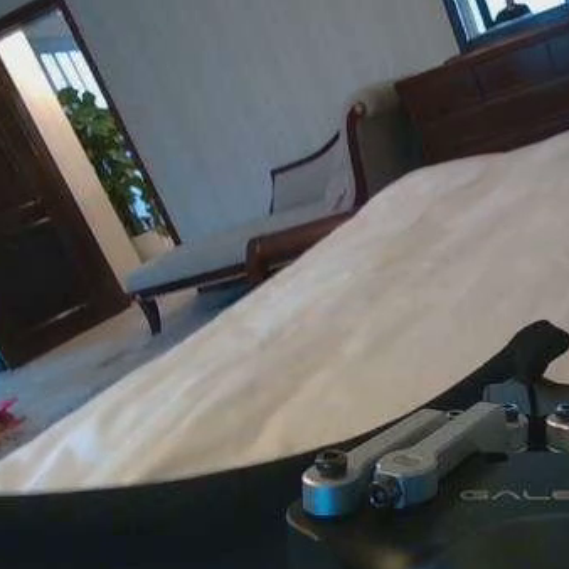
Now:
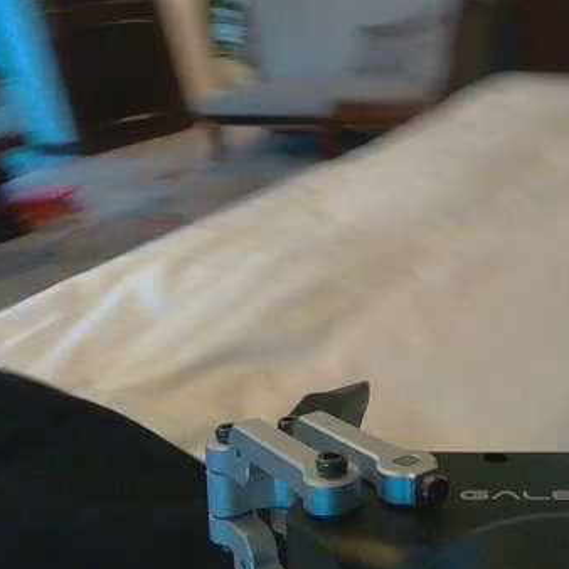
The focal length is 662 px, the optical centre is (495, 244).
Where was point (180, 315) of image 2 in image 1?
[116, 454]
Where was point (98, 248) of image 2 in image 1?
hidden
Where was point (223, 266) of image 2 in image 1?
[153, 401]
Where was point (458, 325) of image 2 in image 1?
[381, 381]
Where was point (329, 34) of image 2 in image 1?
[239, 184]
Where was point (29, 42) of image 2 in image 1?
out of view
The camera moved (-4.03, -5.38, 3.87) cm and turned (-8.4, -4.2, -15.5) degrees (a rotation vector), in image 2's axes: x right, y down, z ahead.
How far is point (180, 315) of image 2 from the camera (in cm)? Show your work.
In image 1: (116, 454)
Lens distortion: small
With the camera's turn undone = (116, 454) rotated by (8.4, 4.2, 15.5) degrees = (159, 252)
Shift in y = 252 − 315 = -63 px
Pixels from centre = 252 − 244 = 8 px
Depth = (focal length × move down − pixels from centre × move ahead) ÷ shift = (662 × (-5.38) − 8 × 3.87) ÷ (-63) = (-3561.56 − 30.96) ÷ (-63) = -3592.52 ÷ (-63) = 57.0 cm
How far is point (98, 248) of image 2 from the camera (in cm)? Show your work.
In image 1: hidden, so can't triangulate
Depth by eye ≈ 267.8 cm
